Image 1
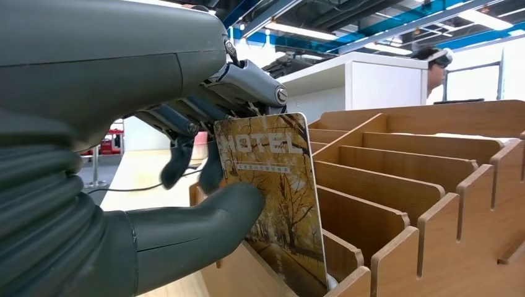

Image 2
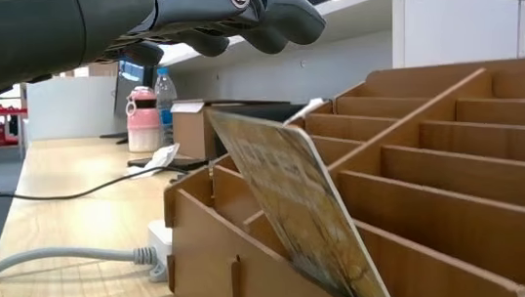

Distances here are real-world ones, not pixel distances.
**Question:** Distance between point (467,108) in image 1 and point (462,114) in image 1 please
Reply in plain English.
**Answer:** Point (467,108) in image 1 and point (462,114) in image 1 sit about 0.5 cm from each other.

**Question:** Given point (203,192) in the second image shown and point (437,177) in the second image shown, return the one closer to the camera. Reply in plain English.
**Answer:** In the depth comparison of point (203,192) in the second image shown and point (437,177) in the second image shown, the closer one is point (437,177) in the second image shown.

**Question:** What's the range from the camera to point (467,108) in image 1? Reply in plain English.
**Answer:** The camera sees point (467,108) in image 1 at a depth of 17.0 cm.

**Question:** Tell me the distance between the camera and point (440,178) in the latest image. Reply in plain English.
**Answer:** Seen from the camera, point (440,178) in the latest image lies at a depth of 17.3 cm.

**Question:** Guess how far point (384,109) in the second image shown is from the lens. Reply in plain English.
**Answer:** The image puts point (384,109) in the second image shown at a depth of 26.7 cm.

